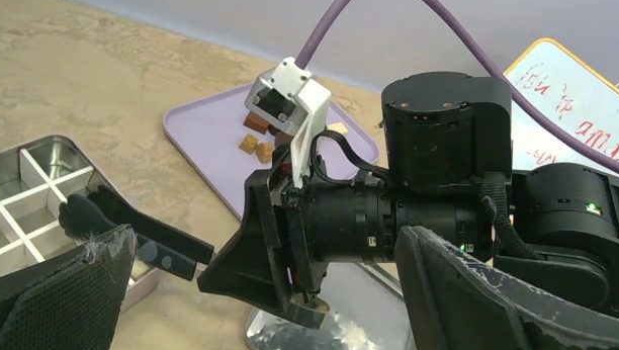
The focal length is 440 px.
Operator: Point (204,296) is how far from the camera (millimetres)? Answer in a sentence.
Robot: From the lens, point (204,296) is about 454 mm away.
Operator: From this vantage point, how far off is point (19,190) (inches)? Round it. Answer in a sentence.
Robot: Measured from the camera, point (19,190) is 17 in away.
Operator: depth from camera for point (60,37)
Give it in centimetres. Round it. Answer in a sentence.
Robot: The distance from the camera to point (60,37) is 59 cm.
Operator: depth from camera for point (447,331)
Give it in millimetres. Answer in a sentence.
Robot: Point (447,331) has a depth from the camera of 115 mm.
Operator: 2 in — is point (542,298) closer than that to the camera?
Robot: nope
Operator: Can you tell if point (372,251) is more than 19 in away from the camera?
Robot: nope
